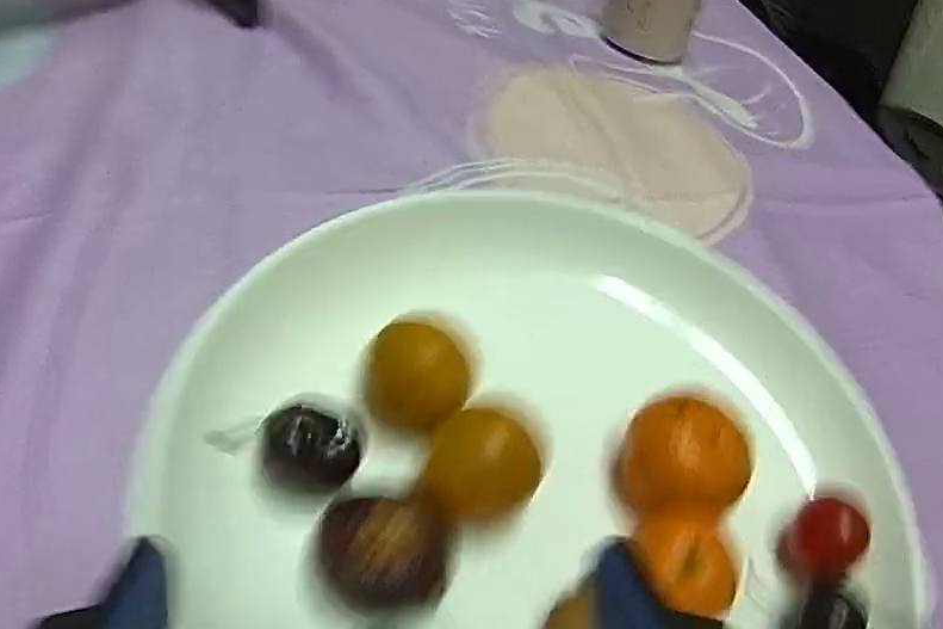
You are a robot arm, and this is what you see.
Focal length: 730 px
Operator: In comparison with the dark wrinkled fruit seen at 308,445, is the red tomato seen at 825,543 positioned left or right in the photo?
Robot: right
Operator: Is the dark wrinkled fruit seen at 308,445 too wide for a 0.019 m grip? Reply YES or NO.
Robot: YES
Operator: Image-space vertical direction of the dark wrinkled fruit seen at 308,445 relative to the red tomato seen at 825,543: up or down?
Robot: up
